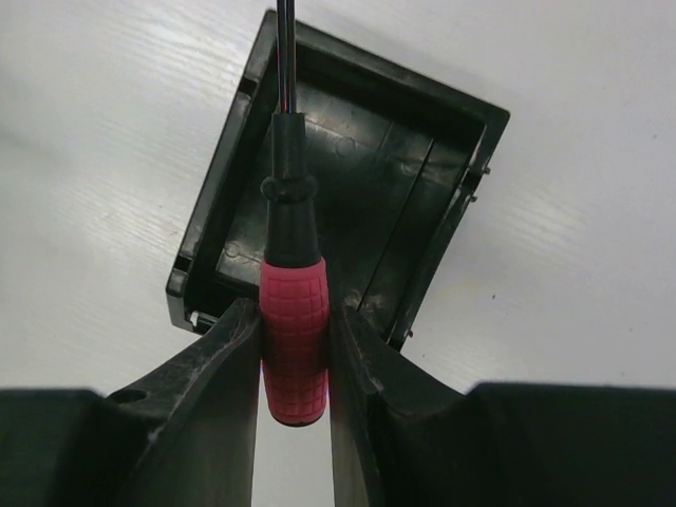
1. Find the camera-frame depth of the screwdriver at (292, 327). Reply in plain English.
The screwdriver at (292, 327) lies at roughly 0.126 meters from the camera.
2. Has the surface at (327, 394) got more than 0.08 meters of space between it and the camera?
yes
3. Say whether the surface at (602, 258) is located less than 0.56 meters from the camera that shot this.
yes
